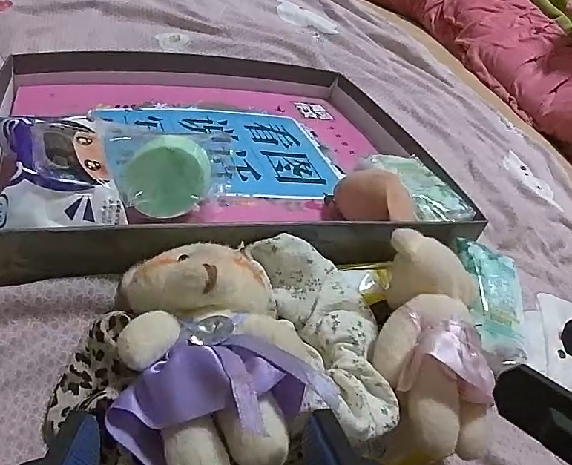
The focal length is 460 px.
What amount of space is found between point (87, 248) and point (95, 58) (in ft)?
0.726

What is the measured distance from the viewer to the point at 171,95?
350mm

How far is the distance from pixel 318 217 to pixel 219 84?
0.180m

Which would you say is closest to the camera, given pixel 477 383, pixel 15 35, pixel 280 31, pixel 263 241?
pixel 477 383

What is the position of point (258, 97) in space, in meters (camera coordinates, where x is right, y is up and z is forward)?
(-0.021, 0.120, 0.391)

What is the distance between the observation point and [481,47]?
831mm

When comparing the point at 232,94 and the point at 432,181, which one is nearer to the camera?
the point at 432,181

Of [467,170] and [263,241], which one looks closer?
[263,241]

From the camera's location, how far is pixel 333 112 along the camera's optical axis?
0.410m

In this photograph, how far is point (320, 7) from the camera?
0.693 m

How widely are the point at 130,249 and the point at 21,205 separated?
51mm

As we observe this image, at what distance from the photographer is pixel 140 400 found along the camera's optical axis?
12.6 centimetres

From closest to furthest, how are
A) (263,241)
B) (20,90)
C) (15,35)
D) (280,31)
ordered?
(263,241) → (20,90) → (15,35) → (280,31)

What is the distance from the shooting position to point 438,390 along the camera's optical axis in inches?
6.31

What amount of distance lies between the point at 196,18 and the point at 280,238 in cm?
40.4

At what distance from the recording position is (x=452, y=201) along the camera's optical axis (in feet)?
0.938

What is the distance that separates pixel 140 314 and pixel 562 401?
0.152 meters

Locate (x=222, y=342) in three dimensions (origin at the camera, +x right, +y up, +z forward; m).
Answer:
(-0.020, -0.035, 0.142)

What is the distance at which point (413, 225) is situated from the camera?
24.5 centimetres

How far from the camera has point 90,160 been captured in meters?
0.198

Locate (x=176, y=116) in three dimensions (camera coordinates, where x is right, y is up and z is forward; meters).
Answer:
(-0.078, 0.087, 0.323)

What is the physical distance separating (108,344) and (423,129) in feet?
1.301
